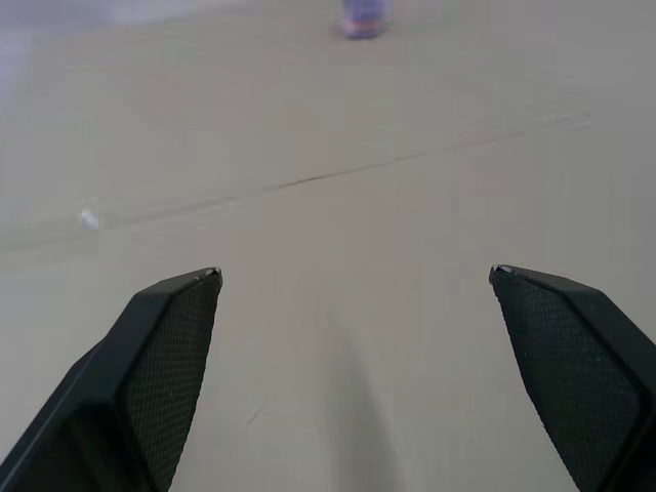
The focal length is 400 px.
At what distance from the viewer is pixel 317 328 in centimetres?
20.3

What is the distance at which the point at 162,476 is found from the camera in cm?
6.7

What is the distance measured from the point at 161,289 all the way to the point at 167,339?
0.011m

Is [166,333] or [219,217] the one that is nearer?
[166,333]

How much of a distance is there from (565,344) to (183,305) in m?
0.072

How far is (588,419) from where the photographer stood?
66 mm

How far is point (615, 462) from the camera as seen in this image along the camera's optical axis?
0.200 feet

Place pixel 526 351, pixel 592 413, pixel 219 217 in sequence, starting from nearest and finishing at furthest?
pixel 592 413 < pixel 526 351 < pixel 219 217

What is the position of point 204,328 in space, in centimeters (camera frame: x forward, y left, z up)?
(8.9, 2.7, -1.9)

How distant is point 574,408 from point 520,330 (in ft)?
0.070

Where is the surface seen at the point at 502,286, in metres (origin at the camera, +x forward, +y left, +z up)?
(0.096, -0.043, -0.010)

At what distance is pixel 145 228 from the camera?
0.909 ft

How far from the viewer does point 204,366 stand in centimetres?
8.9

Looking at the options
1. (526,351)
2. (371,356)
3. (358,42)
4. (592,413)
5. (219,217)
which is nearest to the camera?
(592,413)

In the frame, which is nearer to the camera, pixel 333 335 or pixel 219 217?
pixel 333 335

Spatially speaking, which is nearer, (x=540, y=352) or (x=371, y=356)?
(x=540, y=352)

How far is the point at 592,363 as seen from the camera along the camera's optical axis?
0.065m

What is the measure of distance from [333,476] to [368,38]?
434 mm

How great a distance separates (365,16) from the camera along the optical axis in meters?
0.445

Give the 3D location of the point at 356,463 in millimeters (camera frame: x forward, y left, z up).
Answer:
(160, -13, -89)

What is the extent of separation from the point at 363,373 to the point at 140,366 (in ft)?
0.458

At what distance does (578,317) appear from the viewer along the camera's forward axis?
6.9 cm

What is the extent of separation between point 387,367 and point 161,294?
13.5cm
